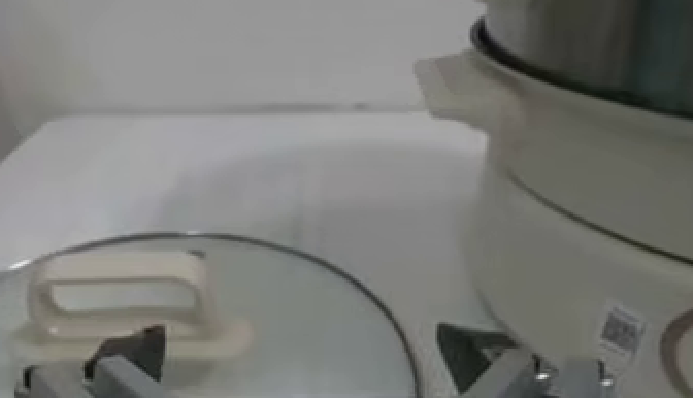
**Question:** Compute the norm of the vector from the surface at [665, 211] to the surface at [498, 234].
**Answer:** Somewhere around 9.7 centimetres.

**Question:** What's the distance to the surface at [341, 29] from the camera position?
**Answer:** Its depth is about 66.5 centimetres.

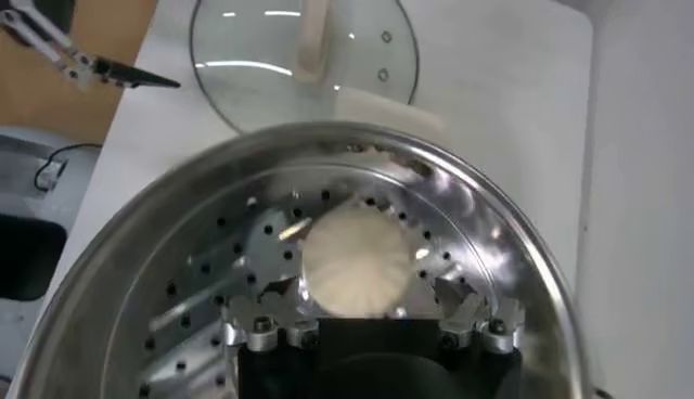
**Question:** Compute the norm of the vector from the surface at [638, 274] to the surface at [249, 229].
**Answer:** Somewhere around 42.5 centimetres.

**Question:** What's the distance to the surface at [357, 84] from the camera position?
**Answer:** Its depth is about 44.6 centimetres.

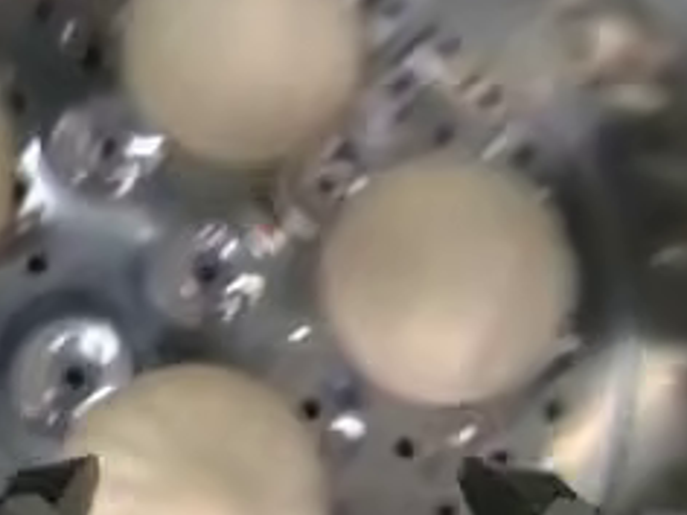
**Question:** Compute the norm of the vector from the surface at [403, 240] to the surface at [516, 245].
**Answer:** Somewhere around 3.1 centimetres.

**Question:** What's the distance to the surface at [685, 190] from the camera position?
**Answer:** Its depth is about 27.8 centimetres.

